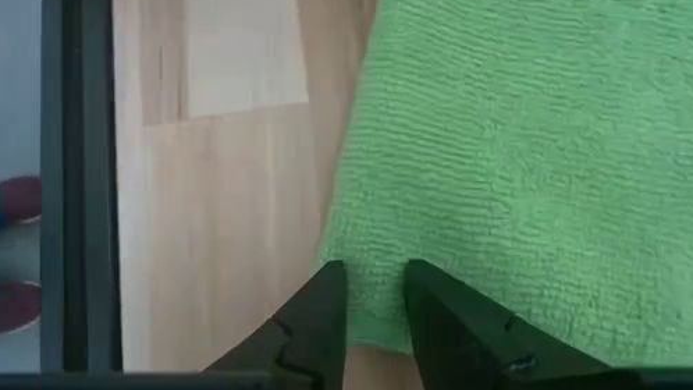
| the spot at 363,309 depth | 4.2 inches. |
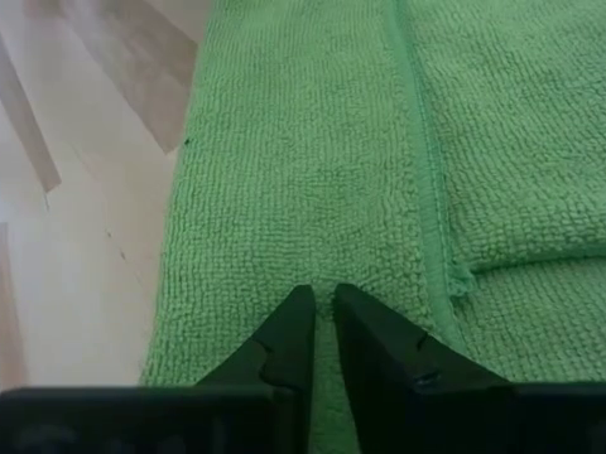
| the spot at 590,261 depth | 3.9 inches. |
